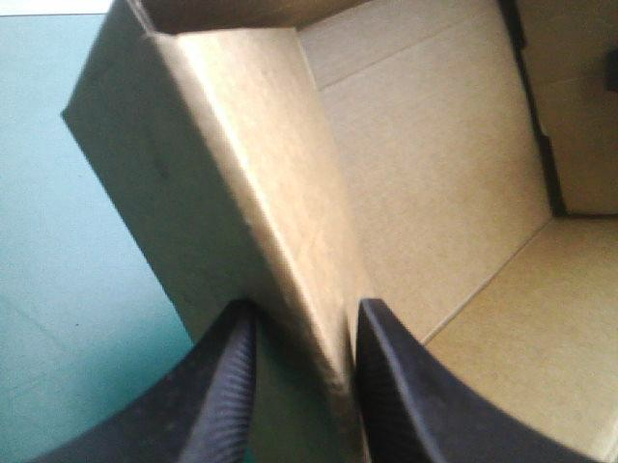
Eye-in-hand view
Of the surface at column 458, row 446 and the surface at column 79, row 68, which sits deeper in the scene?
the surface at column 79, row 68
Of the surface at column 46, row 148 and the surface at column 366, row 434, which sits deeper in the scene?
the surface at column 46, row 148
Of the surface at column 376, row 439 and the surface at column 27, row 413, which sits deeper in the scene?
the surface at column 27, row 413
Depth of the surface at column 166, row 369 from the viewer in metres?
0.359 metres
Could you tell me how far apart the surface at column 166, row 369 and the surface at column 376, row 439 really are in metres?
0.297 metres
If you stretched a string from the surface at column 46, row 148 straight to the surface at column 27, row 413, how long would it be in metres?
0.208 metres
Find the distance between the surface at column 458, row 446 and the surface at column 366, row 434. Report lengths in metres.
0.056 metres
